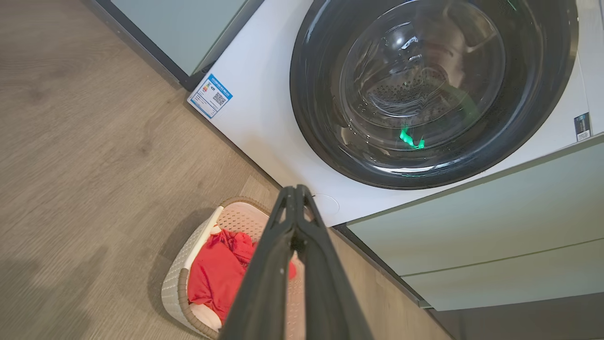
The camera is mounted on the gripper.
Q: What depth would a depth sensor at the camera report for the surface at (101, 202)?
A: 40.5 cm
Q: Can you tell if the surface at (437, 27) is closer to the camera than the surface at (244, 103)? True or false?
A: true
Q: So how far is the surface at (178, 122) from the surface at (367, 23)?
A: 48.6 cm
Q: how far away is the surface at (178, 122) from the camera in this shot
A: 58.7 cm
